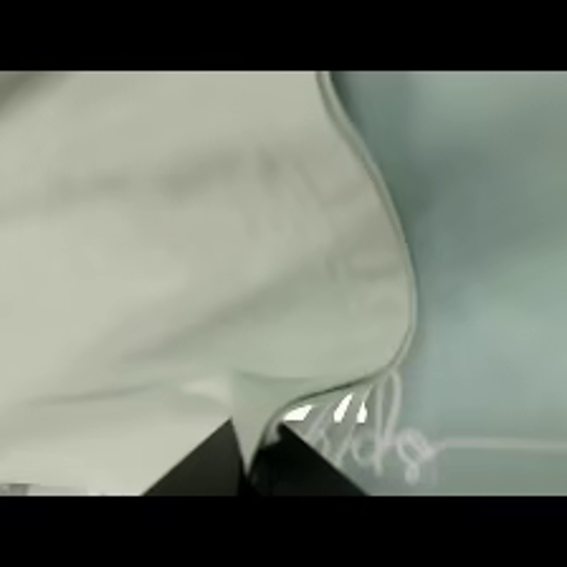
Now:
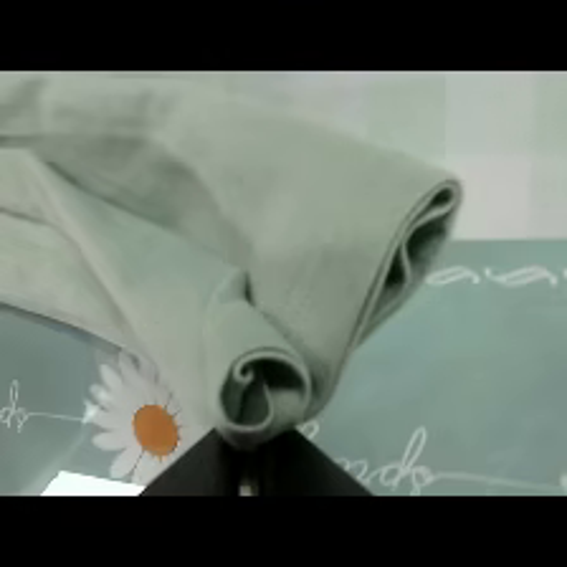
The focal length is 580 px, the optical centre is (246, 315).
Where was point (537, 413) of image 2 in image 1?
out of view
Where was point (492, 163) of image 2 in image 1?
out of view
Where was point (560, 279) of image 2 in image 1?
out of view
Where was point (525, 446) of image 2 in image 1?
out of view
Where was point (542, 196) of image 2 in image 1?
out of view
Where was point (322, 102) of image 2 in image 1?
out of view
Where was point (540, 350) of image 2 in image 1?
out of view
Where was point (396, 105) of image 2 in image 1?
out of view
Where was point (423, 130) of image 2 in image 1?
out of view
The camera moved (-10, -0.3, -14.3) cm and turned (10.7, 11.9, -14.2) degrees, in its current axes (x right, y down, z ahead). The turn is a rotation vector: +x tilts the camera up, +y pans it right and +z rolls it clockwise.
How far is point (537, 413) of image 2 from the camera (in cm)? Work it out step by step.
Match in image 1: out of view, so can't triangulate
Depth ~ 30.7 cm
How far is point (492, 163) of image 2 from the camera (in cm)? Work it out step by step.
Match in image 1: out of view, so can't triangulate
Depth ~ 28.2 cm
